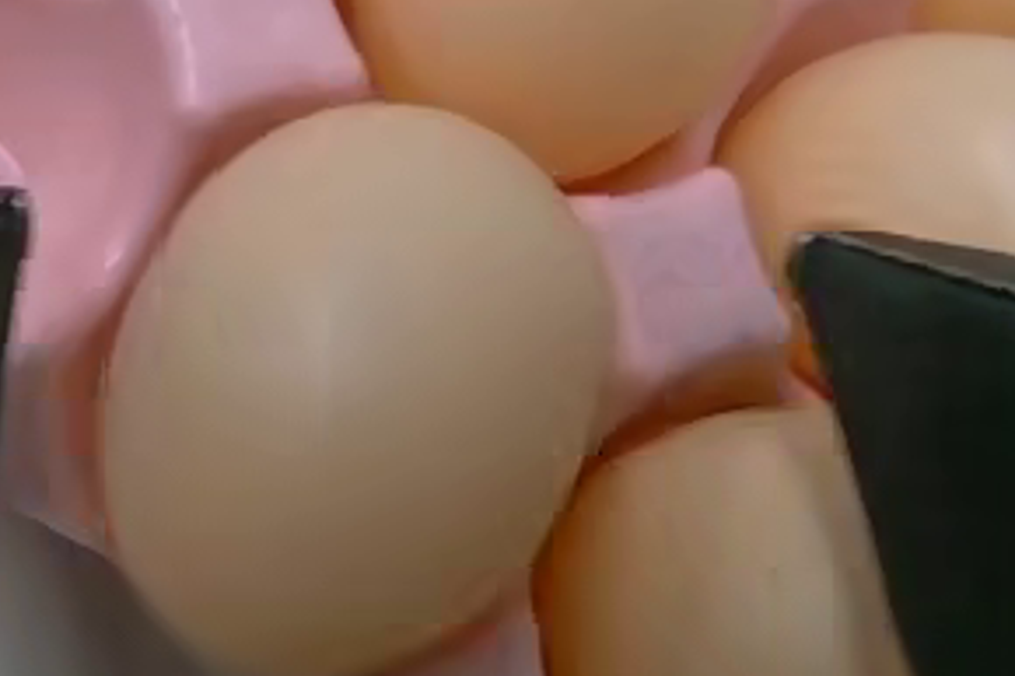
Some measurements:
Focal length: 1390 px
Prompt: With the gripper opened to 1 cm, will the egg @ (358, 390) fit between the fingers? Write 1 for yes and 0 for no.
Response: 0

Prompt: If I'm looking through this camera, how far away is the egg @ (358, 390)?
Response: 9.7 cm

